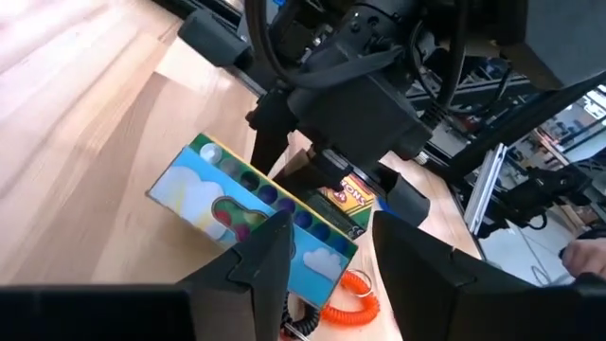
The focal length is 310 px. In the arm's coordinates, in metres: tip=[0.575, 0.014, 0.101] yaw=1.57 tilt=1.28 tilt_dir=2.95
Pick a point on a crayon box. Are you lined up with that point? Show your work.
Crayon box: pixel (248, 198)
Going straight down, the gripper lands at: (224, 330)
Error right in the picture ≈ -0.028 m, ignoring height (the point only appears right of the landing spot because of the viewpoint)
Error up in the picture ≈ 0.012 m
Picture right, in the arm's axes = (cos(yaw), sin(yaw)) = (cos(1.57), sin(1.57)) = (0.001, 1.000)
Picture up, in the arm's axes = (-sin(yaw), cos(yaw)) = (-1.000, 0.001)
Move = error right × picture right + error up × picture up = -0.028 × (0.001, 1.000) + 0.012 × (-1.000, 0.001) = (-0.012, -0.028) m
New position = tip + move = (0.575, 0.014) + (-0.012, -0.028) = (0.563, -0.014) m
Length of the move = √((-0.012)² + (-0.028)²) = 0.030 m
Lined up (within 0.02 m)? 0.030 ≥ 0.02, so no
